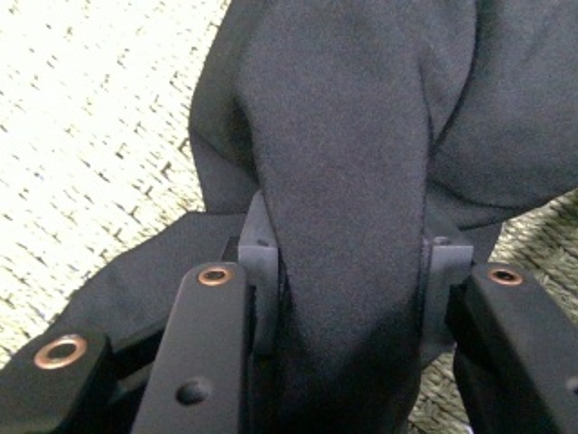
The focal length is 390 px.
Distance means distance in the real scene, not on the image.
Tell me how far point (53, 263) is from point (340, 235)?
15.6cm

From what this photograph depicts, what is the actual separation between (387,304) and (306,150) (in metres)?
0.038

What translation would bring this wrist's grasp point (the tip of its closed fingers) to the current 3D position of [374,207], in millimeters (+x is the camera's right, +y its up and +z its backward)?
(3, 10, 27)

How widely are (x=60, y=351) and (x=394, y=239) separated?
65 mm

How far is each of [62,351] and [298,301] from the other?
0.044 metres

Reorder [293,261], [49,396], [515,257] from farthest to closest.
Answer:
[515,257], [293,261], [49,396]

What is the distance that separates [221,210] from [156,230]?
0.033m

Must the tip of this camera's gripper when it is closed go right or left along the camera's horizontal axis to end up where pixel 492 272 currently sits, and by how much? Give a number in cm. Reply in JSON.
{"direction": "right", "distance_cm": 2.4}

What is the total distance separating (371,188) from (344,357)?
38 mm

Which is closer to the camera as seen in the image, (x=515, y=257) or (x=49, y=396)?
(x=49, y=396)

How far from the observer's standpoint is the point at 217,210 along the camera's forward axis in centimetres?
17.1

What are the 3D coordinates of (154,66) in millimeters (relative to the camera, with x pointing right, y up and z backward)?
(-59, 67, -176)

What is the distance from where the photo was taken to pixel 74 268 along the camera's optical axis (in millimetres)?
184

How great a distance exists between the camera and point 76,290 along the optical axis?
182 mm

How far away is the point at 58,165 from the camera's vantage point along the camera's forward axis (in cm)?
18.2

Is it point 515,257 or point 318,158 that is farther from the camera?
point 515,257

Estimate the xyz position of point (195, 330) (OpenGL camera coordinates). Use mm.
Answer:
(-15, -18, -63)

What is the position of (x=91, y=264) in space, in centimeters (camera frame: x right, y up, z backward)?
(-9.0, -2.2, -18.3)

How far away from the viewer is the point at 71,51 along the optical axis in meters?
0.179

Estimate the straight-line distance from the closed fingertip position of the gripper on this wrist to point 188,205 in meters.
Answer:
0.089

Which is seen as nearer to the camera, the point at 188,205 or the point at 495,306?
the point at 495,306

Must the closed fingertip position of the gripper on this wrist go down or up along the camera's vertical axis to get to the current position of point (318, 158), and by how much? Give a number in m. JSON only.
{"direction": "up", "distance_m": 0.021}

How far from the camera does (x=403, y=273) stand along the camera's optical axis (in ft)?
0.279

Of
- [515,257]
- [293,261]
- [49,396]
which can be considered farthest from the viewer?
[515,257]

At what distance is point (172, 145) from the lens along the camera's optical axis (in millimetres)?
177

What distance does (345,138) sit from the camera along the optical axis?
8.6 centimetres

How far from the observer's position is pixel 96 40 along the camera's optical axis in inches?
7.00
